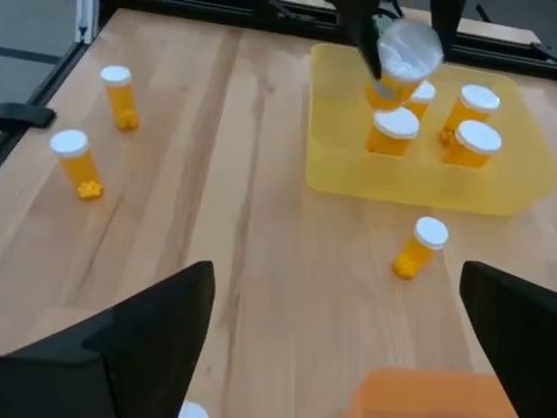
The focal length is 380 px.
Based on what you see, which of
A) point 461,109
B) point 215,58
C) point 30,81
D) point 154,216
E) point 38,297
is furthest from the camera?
point 30,81

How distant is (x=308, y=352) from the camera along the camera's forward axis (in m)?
0.281

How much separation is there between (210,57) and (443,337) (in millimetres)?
441

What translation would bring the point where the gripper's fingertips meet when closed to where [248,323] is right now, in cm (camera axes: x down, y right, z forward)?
(6.9, -3.9, 18.3)

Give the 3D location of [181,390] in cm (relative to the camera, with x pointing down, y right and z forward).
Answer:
(4.2, -2.2, 8.7)

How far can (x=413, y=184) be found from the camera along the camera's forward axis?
14.11 inches

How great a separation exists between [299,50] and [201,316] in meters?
0.532

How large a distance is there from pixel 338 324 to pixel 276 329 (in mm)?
50

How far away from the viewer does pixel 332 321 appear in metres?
0.299

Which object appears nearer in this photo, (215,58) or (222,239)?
(222,239)

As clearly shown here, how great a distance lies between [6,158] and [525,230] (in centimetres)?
52.3

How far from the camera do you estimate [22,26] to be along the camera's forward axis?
6.484 ft

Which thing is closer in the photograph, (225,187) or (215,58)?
(225,187)

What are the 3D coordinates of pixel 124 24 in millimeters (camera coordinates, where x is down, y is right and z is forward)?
(-259, -215, 540)

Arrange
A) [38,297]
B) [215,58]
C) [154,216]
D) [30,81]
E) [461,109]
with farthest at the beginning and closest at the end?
[30,81] → [215,58] → [461,109] → [154,216] → [38,297]

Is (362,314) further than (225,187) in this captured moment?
No

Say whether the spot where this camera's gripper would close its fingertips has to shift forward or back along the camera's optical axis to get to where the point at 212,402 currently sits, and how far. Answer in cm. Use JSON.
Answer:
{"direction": "forward", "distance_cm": 14.6}

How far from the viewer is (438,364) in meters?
0.285

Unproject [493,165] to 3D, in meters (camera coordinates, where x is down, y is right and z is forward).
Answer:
(-0.051, 0.253, 0.425)

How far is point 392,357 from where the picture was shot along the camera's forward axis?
286mm

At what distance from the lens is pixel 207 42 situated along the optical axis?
0.537 meters

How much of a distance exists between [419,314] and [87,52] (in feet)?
1.615

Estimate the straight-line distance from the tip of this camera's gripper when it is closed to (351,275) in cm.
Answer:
22.7

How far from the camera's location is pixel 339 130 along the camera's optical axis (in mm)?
447

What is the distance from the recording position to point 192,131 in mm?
418

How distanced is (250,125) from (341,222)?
160mm

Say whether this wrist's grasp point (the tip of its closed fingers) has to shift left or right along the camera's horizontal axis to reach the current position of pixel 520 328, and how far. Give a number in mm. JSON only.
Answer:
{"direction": "right", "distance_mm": 36}
